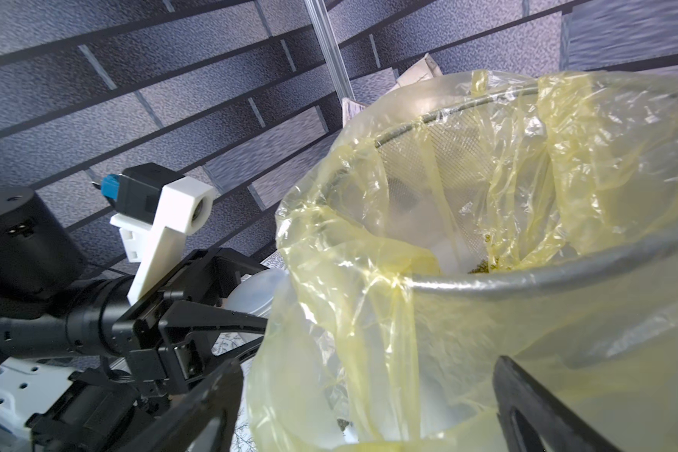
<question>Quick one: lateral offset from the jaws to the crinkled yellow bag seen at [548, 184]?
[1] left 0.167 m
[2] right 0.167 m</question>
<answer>[2]</answer>
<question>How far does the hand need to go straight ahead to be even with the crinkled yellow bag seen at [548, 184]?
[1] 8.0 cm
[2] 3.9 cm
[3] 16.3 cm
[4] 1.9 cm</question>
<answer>[3]</answer>
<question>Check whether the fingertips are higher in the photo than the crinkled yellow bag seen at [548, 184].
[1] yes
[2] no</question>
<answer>[2]</answer>
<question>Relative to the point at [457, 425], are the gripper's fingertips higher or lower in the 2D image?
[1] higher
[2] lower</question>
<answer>[1]</answer>
